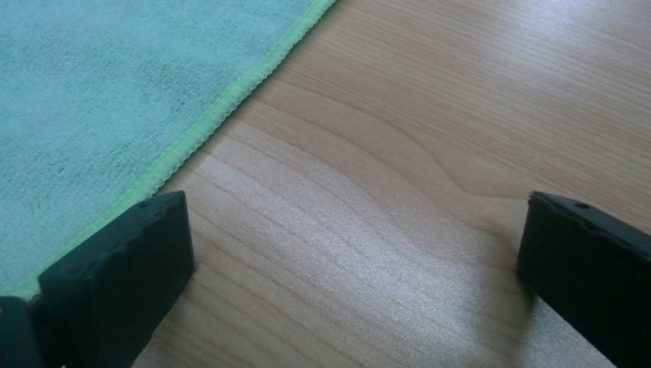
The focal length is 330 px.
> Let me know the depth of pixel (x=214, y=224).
10.2 centimetres
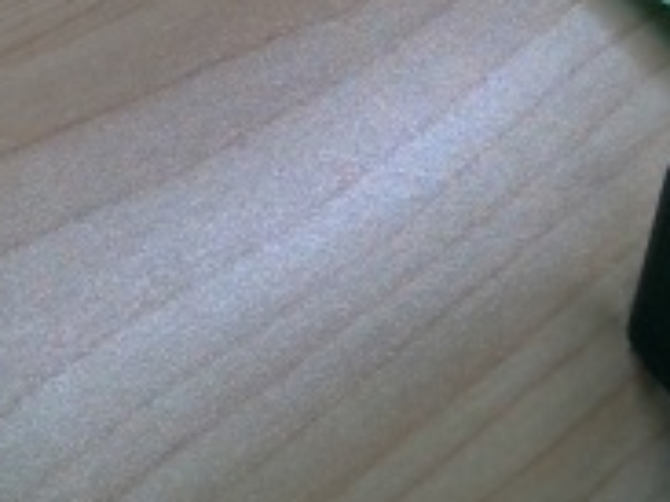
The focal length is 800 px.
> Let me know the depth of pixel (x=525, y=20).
12.1 centimetres
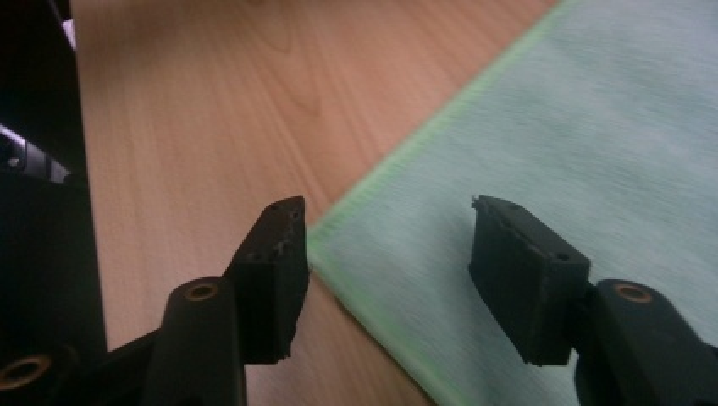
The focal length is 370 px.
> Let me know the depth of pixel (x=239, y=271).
6.6 centimetres
